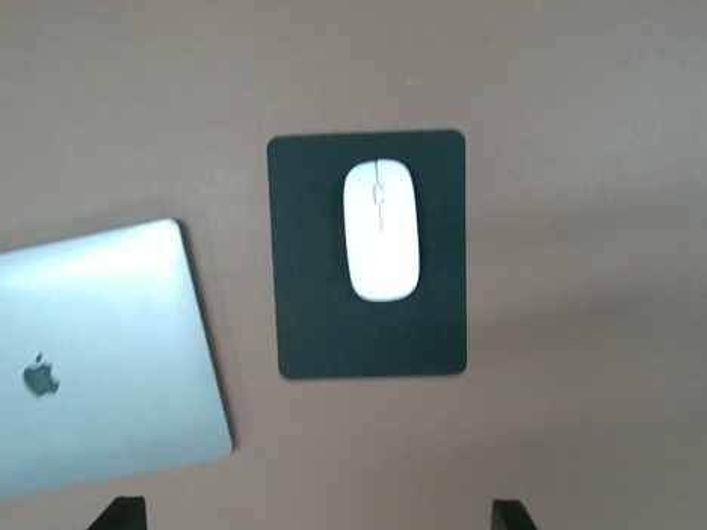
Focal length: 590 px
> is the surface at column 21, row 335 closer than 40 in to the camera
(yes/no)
yes
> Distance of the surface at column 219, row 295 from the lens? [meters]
0.51 m
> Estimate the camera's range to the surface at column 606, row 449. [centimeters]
51 cm
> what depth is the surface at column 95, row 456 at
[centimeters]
51 cm
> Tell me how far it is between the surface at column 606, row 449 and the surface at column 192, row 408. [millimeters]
372 mm
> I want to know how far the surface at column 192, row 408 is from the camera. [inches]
20 in
